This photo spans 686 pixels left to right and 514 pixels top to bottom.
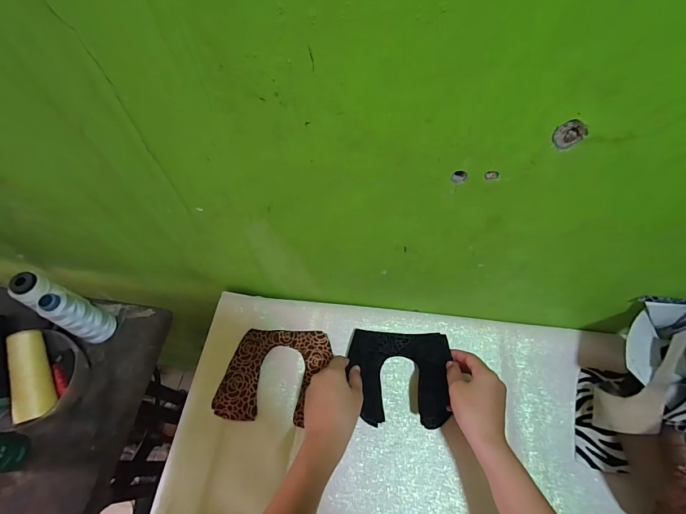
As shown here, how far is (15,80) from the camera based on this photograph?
10.38 inches

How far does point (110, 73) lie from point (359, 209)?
22.2 cm

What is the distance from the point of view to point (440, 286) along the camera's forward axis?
0.469 metres

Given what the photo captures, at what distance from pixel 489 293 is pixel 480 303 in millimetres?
31

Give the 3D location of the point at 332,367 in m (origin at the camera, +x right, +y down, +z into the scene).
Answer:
(-0.013, 0.135, 0.429)

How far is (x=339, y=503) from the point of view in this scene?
1.388ft

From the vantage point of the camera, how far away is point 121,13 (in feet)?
0.701

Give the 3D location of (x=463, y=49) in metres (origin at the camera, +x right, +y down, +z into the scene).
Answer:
(0.070, -0.121, 0.205)

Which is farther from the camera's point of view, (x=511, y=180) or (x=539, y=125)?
(x=511, y=180)

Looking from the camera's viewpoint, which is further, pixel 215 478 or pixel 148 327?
pixel 148 327

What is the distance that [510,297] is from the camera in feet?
1.536

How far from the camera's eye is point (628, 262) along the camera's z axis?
0.379 meters

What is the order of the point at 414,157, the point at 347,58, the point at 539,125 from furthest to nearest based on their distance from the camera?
the point at 414,157 → the point at 539,125 → the point at 347,58

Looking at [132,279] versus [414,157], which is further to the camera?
[132,279]

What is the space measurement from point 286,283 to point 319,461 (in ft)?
0.818

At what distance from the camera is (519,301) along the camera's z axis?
1.553 ft

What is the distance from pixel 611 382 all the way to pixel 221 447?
0.515m

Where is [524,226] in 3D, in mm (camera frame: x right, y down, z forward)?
(175, -30, 339)

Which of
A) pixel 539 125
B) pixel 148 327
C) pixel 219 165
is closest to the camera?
pixel 539 125

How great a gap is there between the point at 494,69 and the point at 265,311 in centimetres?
42.9

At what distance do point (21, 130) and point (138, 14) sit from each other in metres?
0.197

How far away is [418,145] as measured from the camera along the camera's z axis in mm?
268

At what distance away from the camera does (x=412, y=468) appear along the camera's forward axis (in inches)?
17.18
